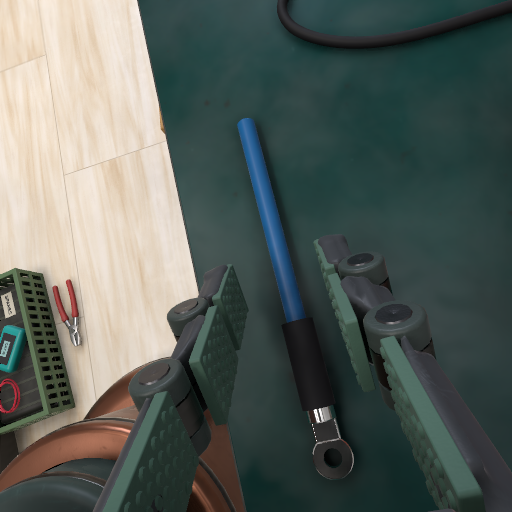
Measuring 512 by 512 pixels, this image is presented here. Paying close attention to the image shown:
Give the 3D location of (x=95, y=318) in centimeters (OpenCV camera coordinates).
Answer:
(-40.8, 15.9, 107.9)

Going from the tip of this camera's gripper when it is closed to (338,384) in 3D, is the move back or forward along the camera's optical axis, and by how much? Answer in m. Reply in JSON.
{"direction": "forward", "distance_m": 0.034}

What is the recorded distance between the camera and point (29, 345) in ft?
3.250

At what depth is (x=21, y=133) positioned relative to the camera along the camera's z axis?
1.233 metres

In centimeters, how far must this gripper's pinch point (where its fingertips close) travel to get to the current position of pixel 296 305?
3.6

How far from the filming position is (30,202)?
1.183m

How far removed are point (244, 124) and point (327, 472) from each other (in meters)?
0.177

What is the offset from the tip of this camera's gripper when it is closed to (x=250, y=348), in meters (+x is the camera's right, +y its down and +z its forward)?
(-0.013, 0.031, 0.046)

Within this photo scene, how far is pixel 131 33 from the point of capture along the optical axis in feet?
4.000

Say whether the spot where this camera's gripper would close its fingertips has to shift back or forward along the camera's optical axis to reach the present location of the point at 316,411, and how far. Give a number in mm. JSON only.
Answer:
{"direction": "forward", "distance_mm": 20}

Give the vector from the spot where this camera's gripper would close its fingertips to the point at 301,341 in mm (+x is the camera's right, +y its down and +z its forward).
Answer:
(11, 23, 26)

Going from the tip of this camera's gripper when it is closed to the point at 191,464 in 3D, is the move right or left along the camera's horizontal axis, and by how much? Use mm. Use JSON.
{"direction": "left", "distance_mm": 26}

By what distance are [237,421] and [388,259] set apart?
109 millimetres

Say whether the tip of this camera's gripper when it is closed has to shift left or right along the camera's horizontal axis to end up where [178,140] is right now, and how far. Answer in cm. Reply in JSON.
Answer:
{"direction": "left", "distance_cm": 5.5}

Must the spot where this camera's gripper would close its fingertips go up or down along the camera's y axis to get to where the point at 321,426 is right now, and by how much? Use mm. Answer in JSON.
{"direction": "down", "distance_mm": 62}

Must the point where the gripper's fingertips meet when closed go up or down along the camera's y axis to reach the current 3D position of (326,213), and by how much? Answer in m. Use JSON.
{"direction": "up", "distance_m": 0.038}

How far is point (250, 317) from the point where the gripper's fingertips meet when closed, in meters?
0.053

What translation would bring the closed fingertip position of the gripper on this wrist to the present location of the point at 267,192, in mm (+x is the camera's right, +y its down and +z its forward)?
(-4, -49, 49)

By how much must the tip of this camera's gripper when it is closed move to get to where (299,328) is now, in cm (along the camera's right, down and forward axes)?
(1.0, 1.7, 2.8)
